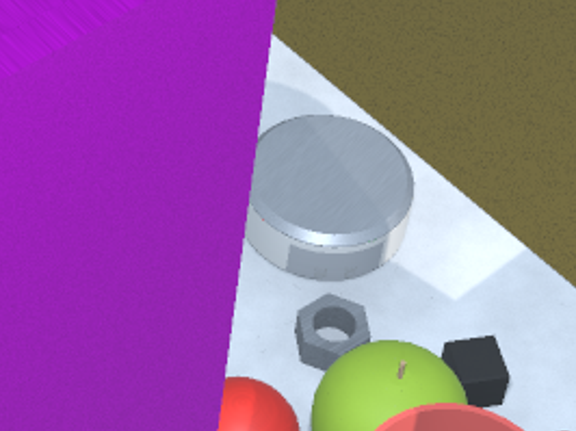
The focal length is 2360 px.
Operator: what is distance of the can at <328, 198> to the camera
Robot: 1148 mm.
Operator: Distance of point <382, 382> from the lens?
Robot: 1044 mm.
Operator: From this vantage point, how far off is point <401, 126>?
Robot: 2078 mm.
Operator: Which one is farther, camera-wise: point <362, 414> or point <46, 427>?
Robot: Point <362, 414>.
